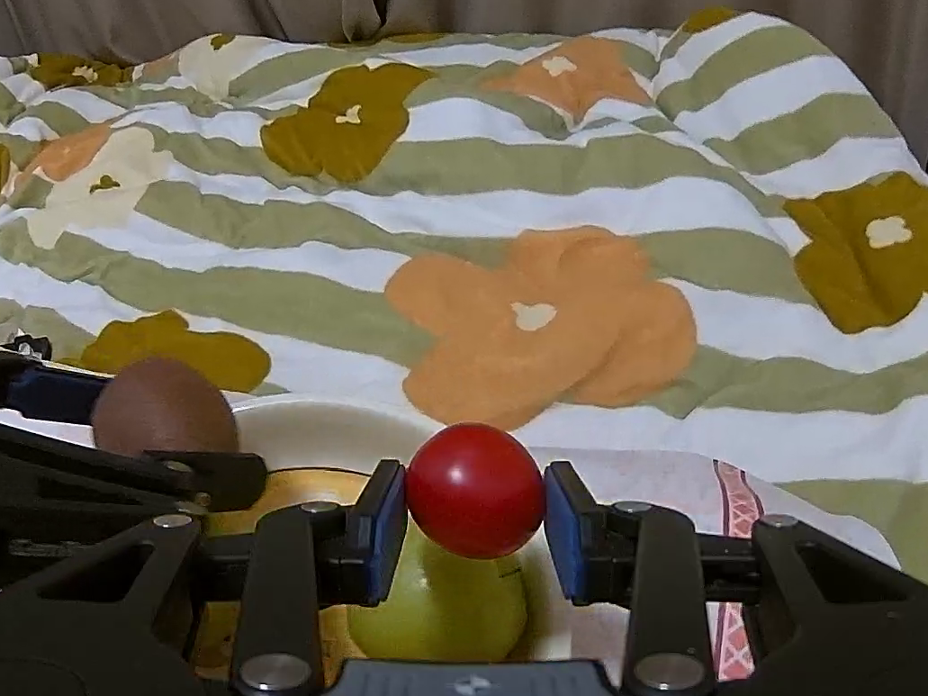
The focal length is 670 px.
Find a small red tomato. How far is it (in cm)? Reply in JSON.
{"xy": [472, 485], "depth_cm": 13.3}
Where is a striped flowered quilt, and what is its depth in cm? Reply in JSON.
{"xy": [622, 237], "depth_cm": 64.4}
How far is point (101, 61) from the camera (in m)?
1.417
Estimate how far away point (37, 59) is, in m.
1.246
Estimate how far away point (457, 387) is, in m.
0.549
